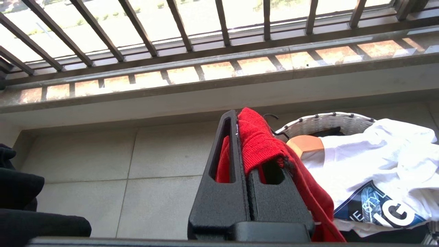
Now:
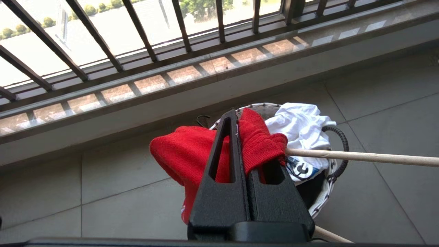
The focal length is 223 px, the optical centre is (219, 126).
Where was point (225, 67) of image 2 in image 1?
[305, 64]
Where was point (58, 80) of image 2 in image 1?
[131, 53]
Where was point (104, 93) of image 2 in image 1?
[170, 72]
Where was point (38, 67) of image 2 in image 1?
[116, 38]
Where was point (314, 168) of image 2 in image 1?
[417, 215]
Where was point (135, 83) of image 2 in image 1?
[201, 67]
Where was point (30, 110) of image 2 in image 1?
[101, 78]
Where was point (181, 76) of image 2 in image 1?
[253, 67]
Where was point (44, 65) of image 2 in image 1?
[123, 37]
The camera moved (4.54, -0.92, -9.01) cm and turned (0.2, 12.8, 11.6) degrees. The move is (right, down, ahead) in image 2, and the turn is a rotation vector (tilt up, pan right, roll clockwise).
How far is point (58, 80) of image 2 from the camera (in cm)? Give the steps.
In image 1: (131, 53)
Lens distortion: small
Corrected for the turn = (131, 53) rotated by (-0.2, -12.8, -11.6) degrees = (52, 71)
Disparity in y = 71 - 80 = -9 px, too small to triangulate
Depth ≈ 78.6 cm
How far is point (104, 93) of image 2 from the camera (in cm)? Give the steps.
In image 1: (170, 72)
Lens distortion: small
Corrected for the turn = (170, 72) rotated by (-0.2, -12.8, -11.6) degrees = (103, 85)
Disparity in y = 85 - 93 = -8 px, too small to triangulate
Depth ≈ 82.3 cm
